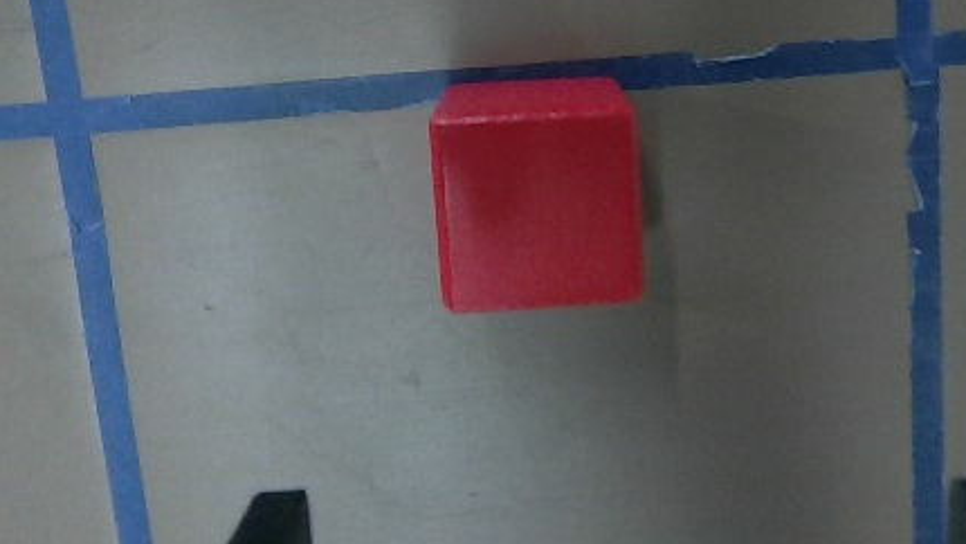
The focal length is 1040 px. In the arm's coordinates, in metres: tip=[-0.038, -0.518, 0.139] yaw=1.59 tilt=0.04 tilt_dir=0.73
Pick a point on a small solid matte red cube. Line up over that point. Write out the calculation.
Small solid matte red cube: at (538, 158)
Where the gripper would land: (583, 315)
Error right in the image ≈ -0.010 m
Error up in the image ≈ 0.039 m
Image right, in the arm's axes = (cos(yaw), sin(yaw)) = (cos(1.59), sin(1.59)) = (-0.019, 1.000)
Image up, in the arm's axes = (-sin(yaw), cos(yaw)) = (-1.000, -0.019)
Move = error right * image right + error up * image up = -0.010 * (-0.019, 1.000) + 0.039 * (-1.000, -0.019) = (-0.039, -0.011) m
Target = tip + move = (-0.038, -0.518) + (-0.039, -0.011) = (-0.077, -0.529) m
Length of the move = sqrt((-0.039)^2 + (-0.011)^2) = 0.041 m
Already lined up (within 0.02 m)? 0.041 >= 0.02, so no
